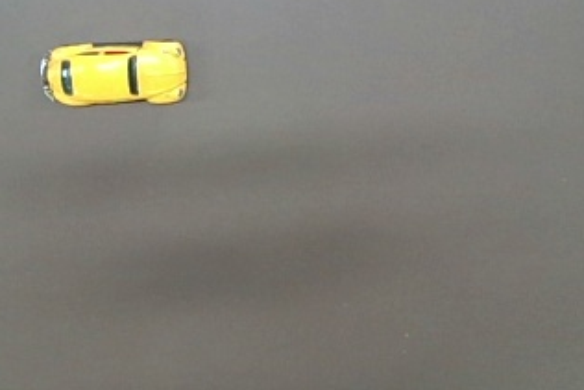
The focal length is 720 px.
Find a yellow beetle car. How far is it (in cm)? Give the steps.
Position in the image: (85, 74)
Opposite edges: (41, 75), (187, 72)
Size in the image = √((187 - 41)² + (75 - 72)²) = 146 px
True size ≈ 11.0 cm
Depth = focal length · true size / size in the image = 720 · 11.0 / 146 = 54.2 cm
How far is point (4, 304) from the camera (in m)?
0.60
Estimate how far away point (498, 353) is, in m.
0.61
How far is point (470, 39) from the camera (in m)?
0.55
